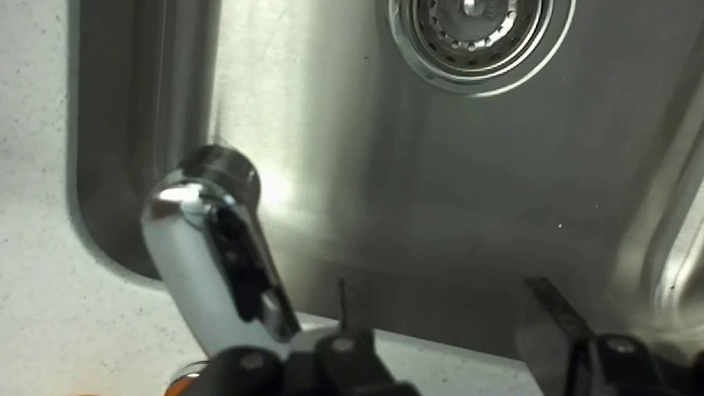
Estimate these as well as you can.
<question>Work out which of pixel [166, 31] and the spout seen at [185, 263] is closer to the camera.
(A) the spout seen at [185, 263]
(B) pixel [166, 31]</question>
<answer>A</answer>
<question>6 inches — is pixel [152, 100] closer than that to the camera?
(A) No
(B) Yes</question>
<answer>A</answer>
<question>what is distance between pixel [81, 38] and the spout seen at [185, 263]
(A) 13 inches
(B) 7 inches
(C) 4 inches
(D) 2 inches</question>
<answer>B</answer>
